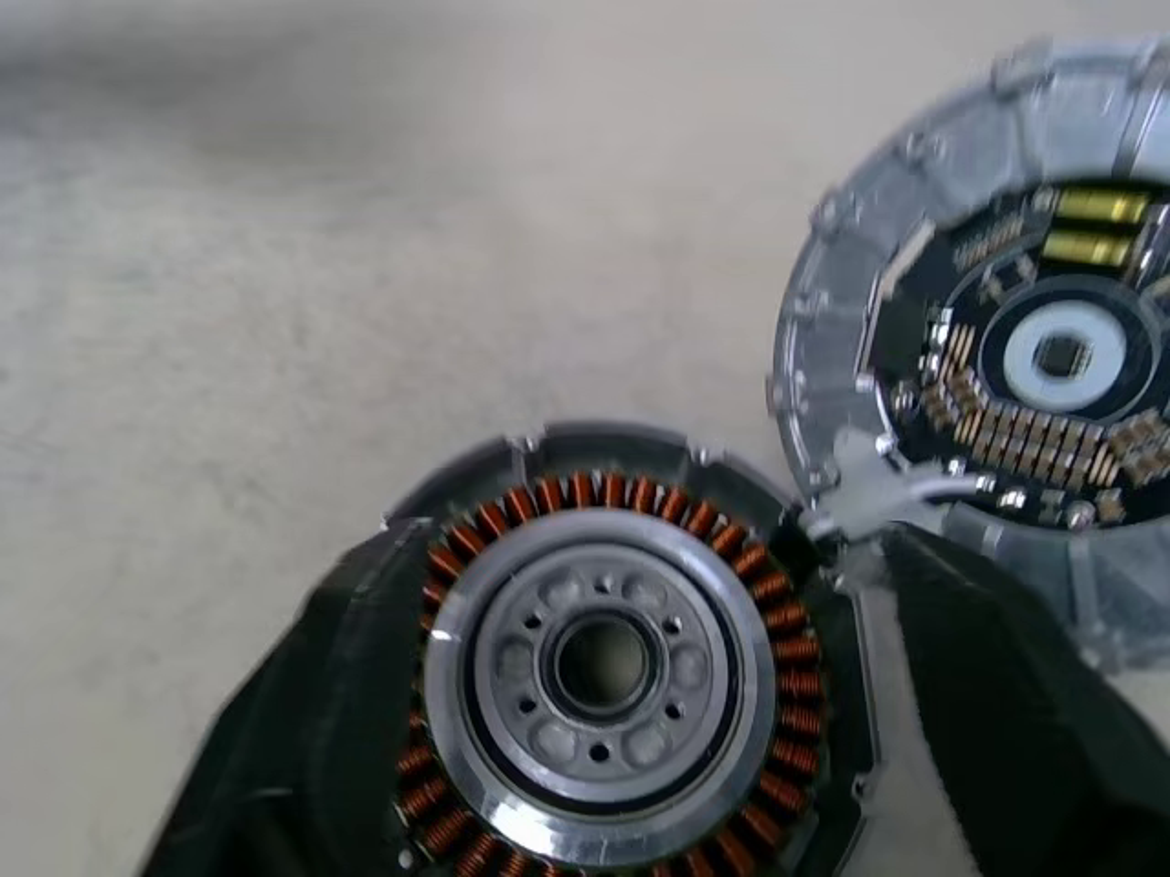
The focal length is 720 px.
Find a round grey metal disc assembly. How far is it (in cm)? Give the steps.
Location: (598, 675)
Edges: (425, 688), (774, 688)
Span in the image = 774 - 425 = 349 px
Real span ~ 5.2 cm
Depth = focal length * real span / span in the image = 720 * 5.2 / 349 = 10.7 cm
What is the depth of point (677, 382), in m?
0.17
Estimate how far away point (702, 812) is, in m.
0.10
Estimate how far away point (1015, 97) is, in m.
0.10
